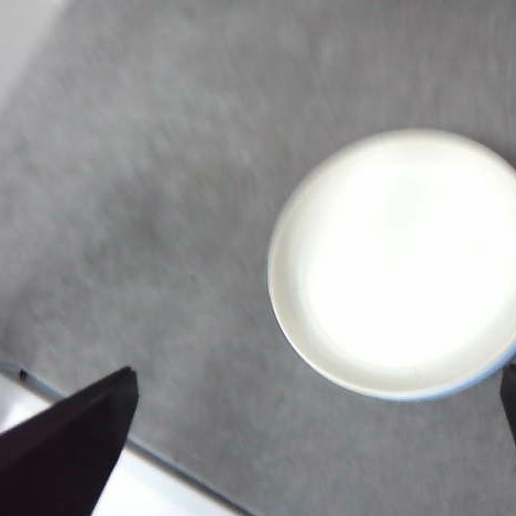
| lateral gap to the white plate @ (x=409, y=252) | right by 7.1 cm |
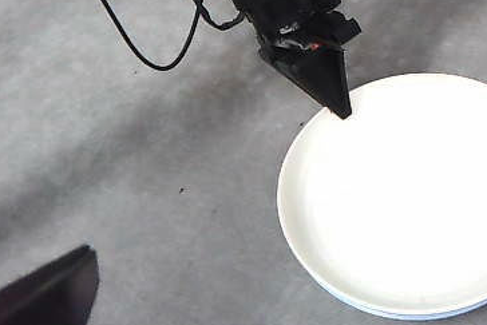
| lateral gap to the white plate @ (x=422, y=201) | right by 7.9 cm |
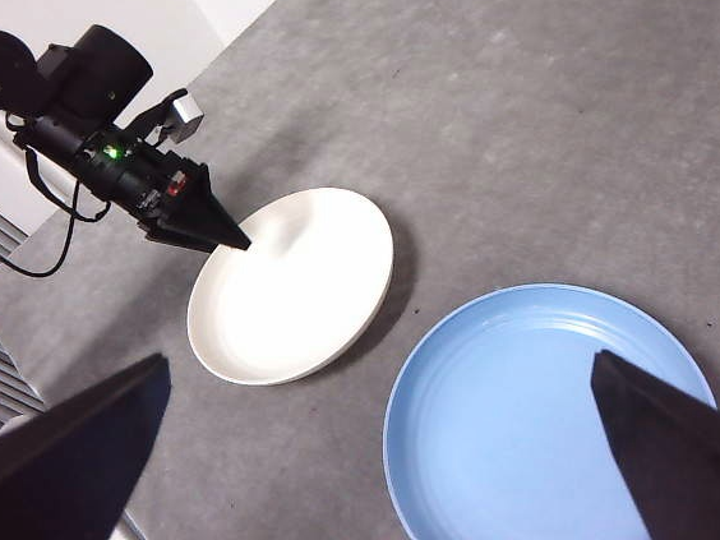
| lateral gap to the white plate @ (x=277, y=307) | left by 9.1 cm |
